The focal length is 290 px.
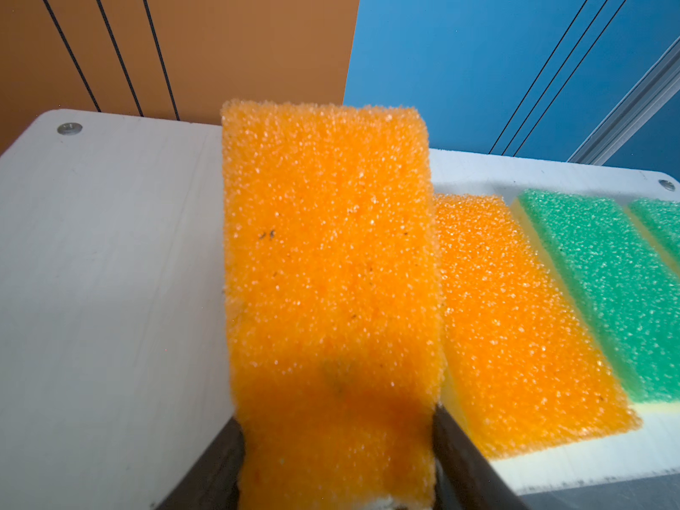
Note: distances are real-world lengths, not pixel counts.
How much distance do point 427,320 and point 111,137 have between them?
20.6cm

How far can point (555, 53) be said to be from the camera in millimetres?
423

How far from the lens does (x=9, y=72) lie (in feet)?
0.844

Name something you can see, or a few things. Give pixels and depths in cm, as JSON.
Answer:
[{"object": "centre-frame sponge", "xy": [331, 264], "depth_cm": 8.6}, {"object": "shelf", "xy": [75, 264], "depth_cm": 12.6}]

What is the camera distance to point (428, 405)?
3.34 inches

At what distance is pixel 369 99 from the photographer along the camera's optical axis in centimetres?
39.1

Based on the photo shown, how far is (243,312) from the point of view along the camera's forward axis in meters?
0.081

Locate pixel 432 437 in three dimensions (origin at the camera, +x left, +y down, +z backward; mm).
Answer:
(-27, 50, -84)

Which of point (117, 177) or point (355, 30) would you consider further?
point (355, 30)

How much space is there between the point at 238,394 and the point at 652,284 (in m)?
0.203

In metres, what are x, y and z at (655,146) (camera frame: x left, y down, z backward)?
(-0.602, -0.194, -0.537)

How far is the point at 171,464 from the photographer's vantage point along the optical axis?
94 millimetres

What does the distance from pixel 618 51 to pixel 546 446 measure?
24.94 inches

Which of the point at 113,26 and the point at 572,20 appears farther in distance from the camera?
the point at 572,20

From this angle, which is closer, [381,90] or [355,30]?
[355,30]

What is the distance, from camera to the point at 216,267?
0.136 meters

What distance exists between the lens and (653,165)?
0.545m
